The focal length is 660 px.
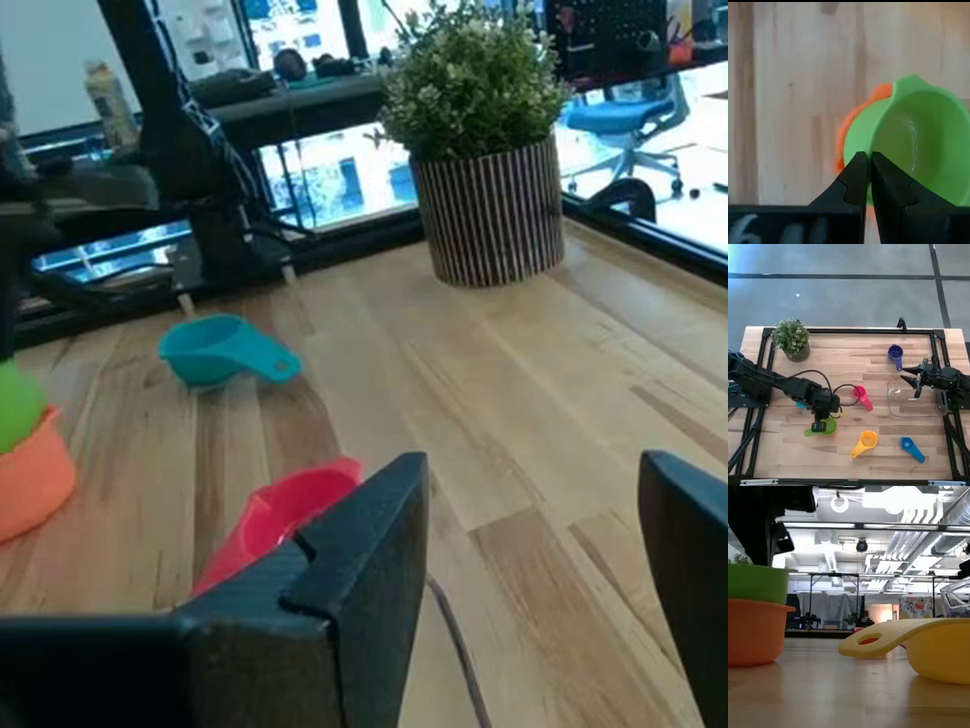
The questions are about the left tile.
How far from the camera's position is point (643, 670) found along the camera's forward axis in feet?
0.75

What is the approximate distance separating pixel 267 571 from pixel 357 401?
39.5cm

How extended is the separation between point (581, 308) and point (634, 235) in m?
0.15

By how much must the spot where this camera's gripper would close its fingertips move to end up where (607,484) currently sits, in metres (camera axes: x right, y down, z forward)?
(0.096, 0.043, 0.215)

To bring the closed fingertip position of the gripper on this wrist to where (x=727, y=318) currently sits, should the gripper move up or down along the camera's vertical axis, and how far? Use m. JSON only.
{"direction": "up", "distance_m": 0.052}

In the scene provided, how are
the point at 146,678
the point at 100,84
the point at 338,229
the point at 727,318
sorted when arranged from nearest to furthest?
the point at 146,678 → the point at 727,318 → the point at 338,229 → the point at 100,84

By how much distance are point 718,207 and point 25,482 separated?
3.63 metres

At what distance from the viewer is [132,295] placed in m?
0.72

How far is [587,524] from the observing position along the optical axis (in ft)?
0.99

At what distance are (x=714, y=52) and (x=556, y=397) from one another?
251.1 centimetres

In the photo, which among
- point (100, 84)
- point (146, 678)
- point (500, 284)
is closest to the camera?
point (146, 678)

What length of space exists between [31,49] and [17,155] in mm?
2774

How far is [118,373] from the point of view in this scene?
60.6 cm

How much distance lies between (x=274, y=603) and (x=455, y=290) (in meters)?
0.56

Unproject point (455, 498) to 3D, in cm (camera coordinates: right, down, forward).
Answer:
(4.9, 7.1, 34.3)

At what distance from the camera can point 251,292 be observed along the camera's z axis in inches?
28.46

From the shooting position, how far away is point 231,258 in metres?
0.72

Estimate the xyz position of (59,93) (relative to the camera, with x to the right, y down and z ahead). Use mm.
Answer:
(-1167, -1055, 2784)

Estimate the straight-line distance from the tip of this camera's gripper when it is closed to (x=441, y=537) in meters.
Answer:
0.23

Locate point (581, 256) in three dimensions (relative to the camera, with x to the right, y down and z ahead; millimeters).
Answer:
(209, -104, 603)

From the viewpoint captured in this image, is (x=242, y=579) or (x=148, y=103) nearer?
(x=242, y=579)

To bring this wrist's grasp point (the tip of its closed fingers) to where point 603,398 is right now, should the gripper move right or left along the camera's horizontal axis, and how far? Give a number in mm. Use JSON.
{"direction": "right", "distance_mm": 119}

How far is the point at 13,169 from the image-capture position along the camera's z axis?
1.237ft

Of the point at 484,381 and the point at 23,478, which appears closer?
the point at 23,478

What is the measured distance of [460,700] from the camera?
241 millimetres

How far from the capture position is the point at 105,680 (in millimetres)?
37
